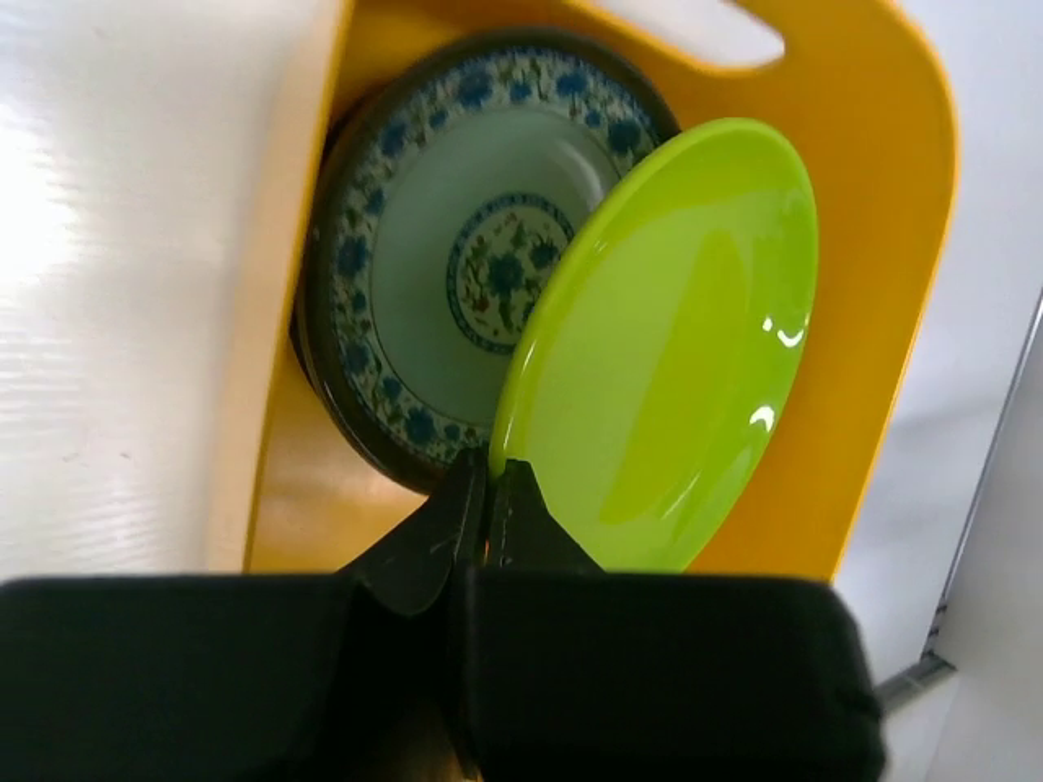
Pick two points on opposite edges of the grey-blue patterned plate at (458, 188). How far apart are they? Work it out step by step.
Actual size ≈ 13.1 cm
Edges: (334, 414), (569, 34)
Apparent size = √((569 − 334)² + (414 − 34)²) = 447 px
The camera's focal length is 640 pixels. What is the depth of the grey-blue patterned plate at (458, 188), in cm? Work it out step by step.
Depth = focal length × actual size / apparent size = 640 × 13.1 / 447 = 18.8 cm
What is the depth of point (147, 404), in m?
0.205
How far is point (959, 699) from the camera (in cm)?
70.7
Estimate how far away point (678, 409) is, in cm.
21.4
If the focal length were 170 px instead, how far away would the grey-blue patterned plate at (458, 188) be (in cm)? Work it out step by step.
Depth = focal length × actual size / apparent size = 170 × 13.1 / 447 = 5.0 cm
